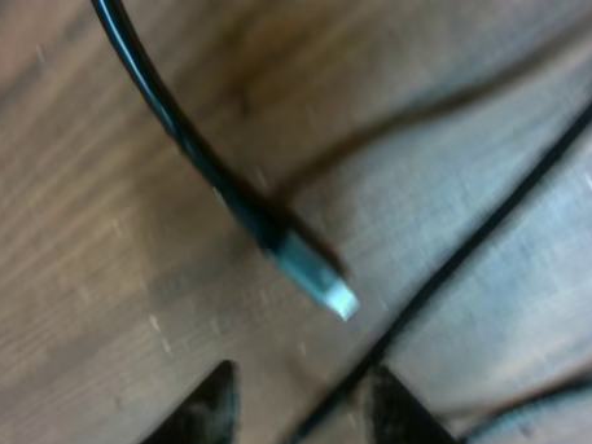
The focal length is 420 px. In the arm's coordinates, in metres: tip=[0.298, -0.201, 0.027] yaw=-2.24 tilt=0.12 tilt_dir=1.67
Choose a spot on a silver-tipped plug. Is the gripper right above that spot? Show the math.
Silver-tipped plug: pixel (312, 272)
Going straight down, the gripper lands at: (313, 291)
Error right in the image: about -0.001 m
Error up in the image: about 0.007 m
Image right, in the arm's axes = (cos(yaw), sin(yaw)) = (cos(-2.24), sin(-2.24)) = (-0.620, -0.784)
Image up, in the arm's axes = (-sin(yaw), cos(yaw)) = (0.784, -0.620)
Move = error right * image right + error up * image up = -0.001 * (-0.620, -0.784) + 0.007 * (0.784, -0.620) = (0.006, -0.004) m
New position = tip + move = (0.298, -0.201) + (0.006, -0.004) = (0.304, -0.205) m
Distance to move = sqrt(0.006^2 + (-0.004)^2) = 0.007 m
Lined up (within 0.02 m)? 0.007 < 0.02, so yes
